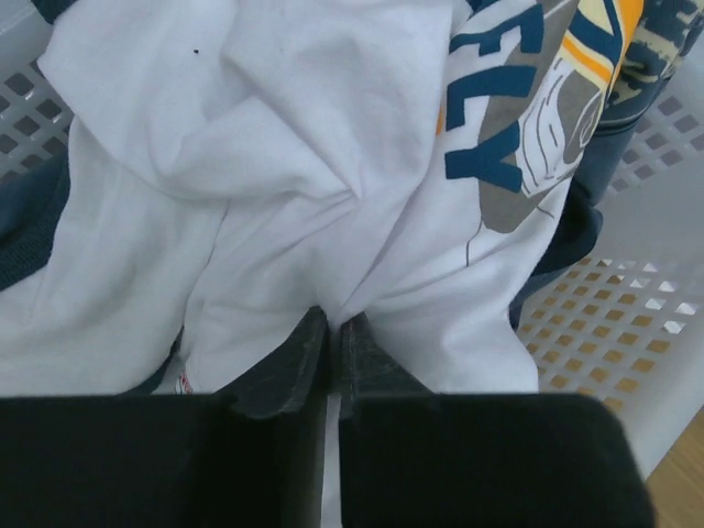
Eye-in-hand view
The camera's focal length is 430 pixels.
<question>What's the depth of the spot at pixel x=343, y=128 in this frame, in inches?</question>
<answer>4.7</answer>
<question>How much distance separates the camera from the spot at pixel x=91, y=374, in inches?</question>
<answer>6.3</answer>
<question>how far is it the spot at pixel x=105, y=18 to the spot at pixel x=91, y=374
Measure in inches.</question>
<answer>4.8</answer>
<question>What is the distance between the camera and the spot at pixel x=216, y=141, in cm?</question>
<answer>12.1</answer>
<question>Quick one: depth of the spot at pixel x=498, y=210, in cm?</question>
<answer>12.6</answer>
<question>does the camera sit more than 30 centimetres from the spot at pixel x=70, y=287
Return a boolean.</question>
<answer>false</answer>
